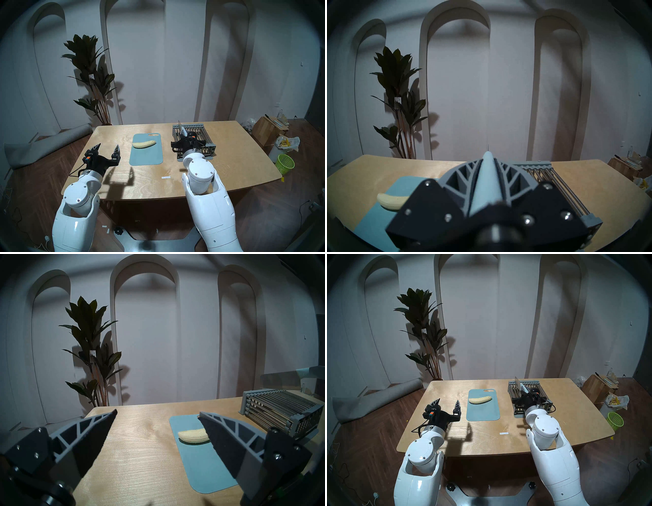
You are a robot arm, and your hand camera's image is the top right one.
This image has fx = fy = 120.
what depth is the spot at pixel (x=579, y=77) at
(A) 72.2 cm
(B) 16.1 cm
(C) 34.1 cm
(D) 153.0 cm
D
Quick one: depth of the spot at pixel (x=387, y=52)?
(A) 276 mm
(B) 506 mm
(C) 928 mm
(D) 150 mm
C
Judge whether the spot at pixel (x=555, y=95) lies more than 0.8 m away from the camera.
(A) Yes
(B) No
A
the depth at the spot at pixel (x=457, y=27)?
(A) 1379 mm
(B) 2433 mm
A
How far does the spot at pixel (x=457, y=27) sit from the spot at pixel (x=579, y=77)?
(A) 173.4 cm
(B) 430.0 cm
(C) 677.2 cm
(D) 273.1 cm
A
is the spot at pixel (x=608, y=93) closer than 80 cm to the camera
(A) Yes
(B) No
B
